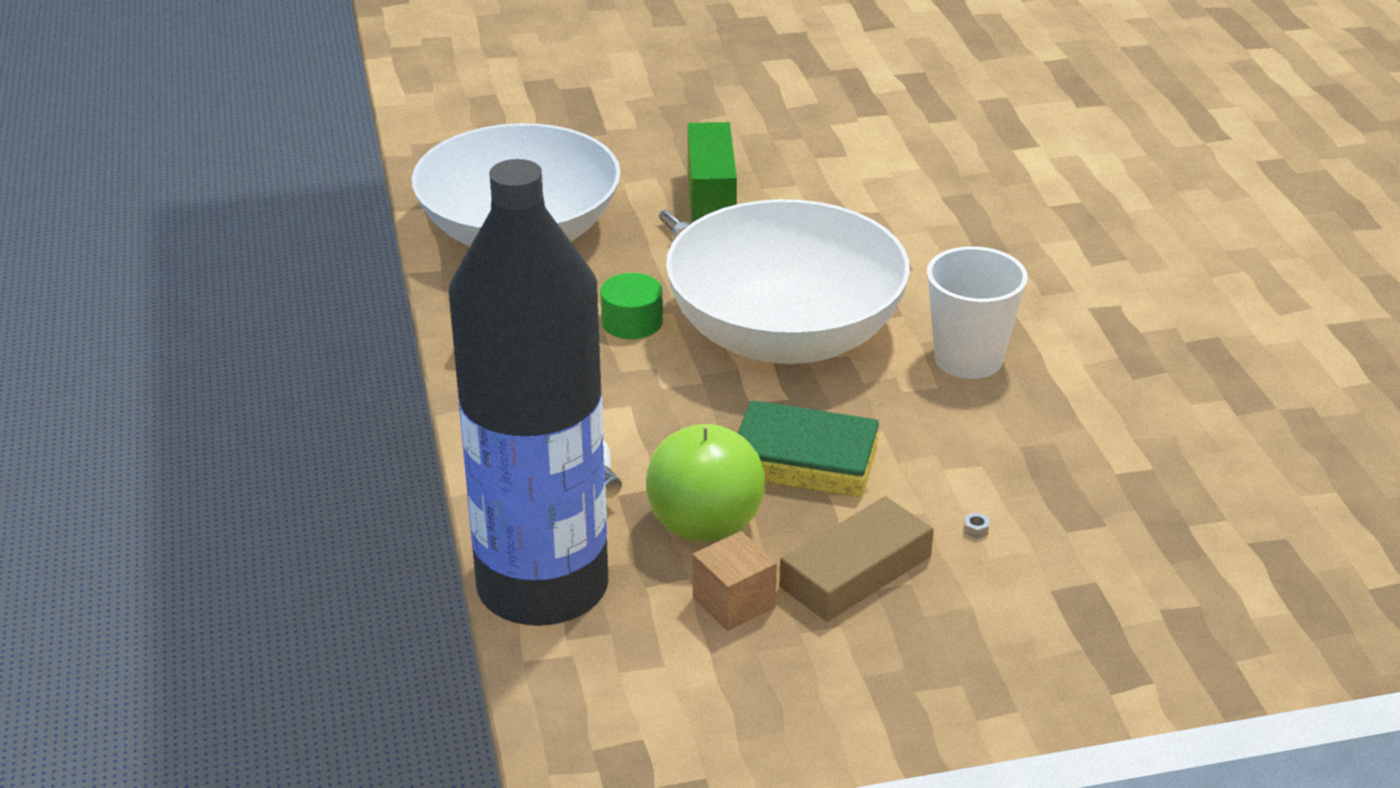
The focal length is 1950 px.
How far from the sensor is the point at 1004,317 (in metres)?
1.435

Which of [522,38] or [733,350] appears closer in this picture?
[733,350]

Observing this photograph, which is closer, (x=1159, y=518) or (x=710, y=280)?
(x=1159, y=518)

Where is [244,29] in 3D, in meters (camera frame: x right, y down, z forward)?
(-0.816, -0.653, 3.494)

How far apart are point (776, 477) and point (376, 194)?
1.798 m

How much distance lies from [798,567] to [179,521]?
4.425ft

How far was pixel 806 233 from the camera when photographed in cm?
156.7

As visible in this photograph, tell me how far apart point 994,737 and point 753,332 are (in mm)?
376

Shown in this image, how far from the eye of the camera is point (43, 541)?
93.70 inches

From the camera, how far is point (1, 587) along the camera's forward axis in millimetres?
2314

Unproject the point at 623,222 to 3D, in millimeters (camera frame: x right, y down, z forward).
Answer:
(-65, -145, 1651)

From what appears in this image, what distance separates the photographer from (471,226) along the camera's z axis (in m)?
1.545

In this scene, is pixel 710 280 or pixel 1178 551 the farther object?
pixel 710 280

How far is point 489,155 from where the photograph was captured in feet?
5.496

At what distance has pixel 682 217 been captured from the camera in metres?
1.657

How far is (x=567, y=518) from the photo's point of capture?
3.971 feet

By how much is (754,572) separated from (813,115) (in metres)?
0.675

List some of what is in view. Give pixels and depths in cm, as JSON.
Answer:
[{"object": "cylinder", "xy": [631, 305], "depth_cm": 149.6}, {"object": "cup", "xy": [970, 322], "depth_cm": 143.2}]
